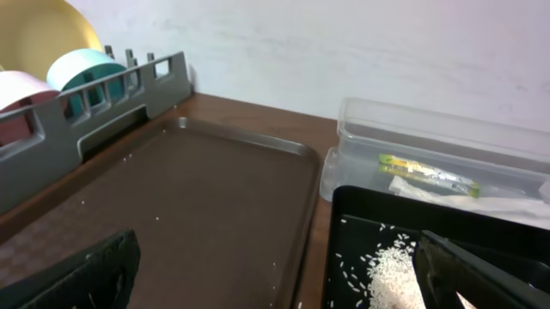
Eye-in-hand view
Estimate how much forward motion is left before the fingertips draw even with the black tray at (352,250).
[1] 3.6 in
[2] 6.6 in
[2] 6.6 in
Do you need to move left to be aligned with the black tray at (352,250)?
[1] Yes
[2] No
[2] No
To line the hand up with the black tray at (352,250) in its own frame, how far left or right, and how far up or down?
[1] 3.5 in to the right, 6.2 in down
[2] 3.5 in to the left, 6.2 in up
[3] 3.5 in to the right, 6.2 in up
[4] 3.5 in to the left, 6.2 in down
[1] 3.5 in to the right, 6.2 in down
